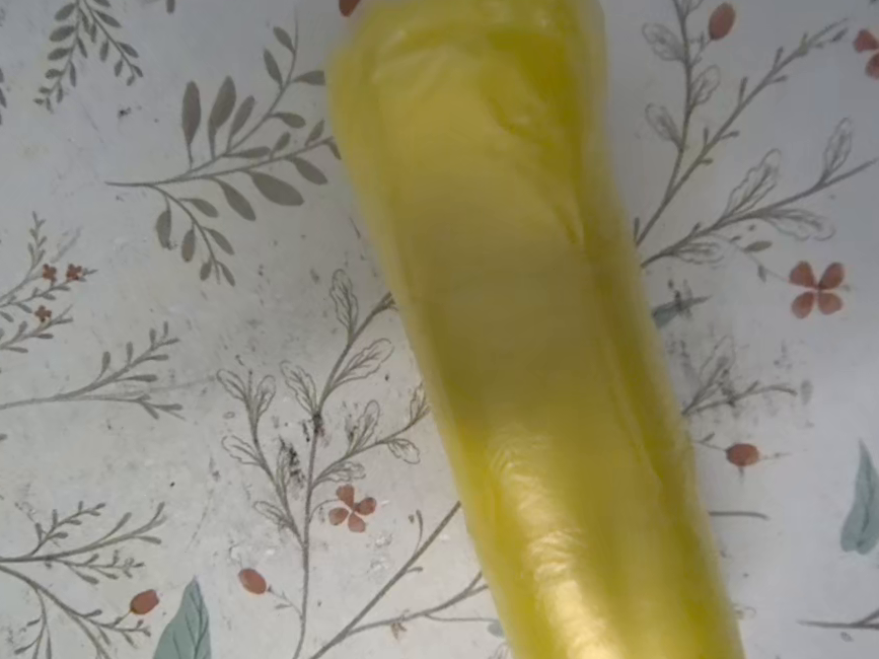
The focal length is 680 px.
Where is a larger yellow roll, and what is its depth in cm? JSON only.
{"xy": [465, 78], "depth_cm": 12.9}
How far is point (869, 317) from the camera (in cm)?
17.2
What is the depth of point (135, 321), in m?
0.18
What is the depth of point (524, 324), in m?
0.13
